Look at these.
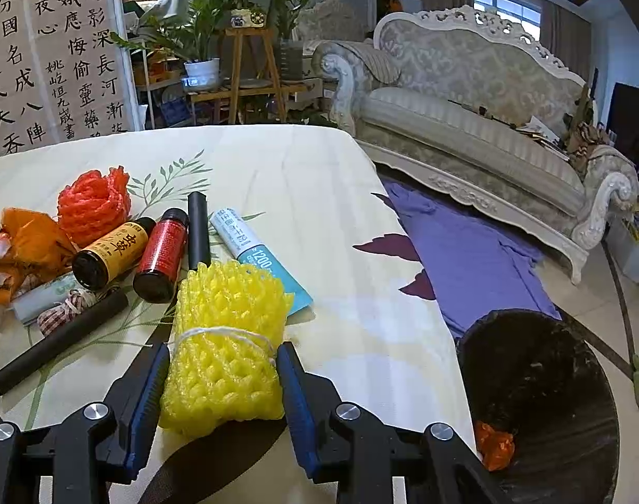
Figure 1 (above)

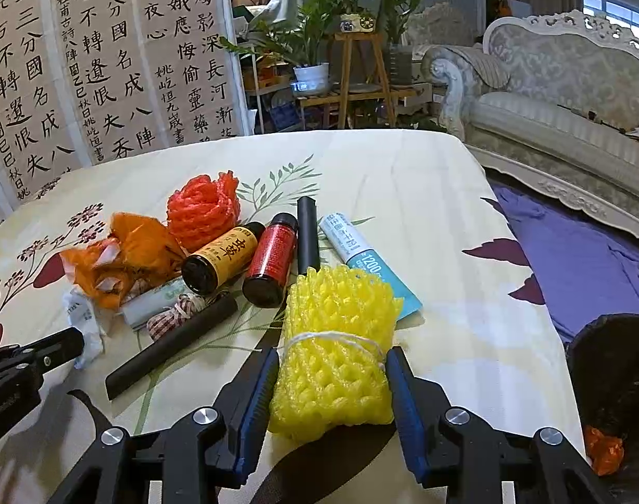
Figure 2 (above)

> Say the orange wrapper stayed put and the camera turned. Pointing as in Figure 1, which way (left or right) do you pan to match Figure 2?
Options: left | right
left
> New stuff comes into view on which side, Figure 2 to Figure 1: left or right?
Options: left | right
right
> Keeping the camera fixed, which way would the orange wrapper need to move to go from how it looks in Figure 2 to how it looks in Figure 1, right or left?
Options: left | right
left
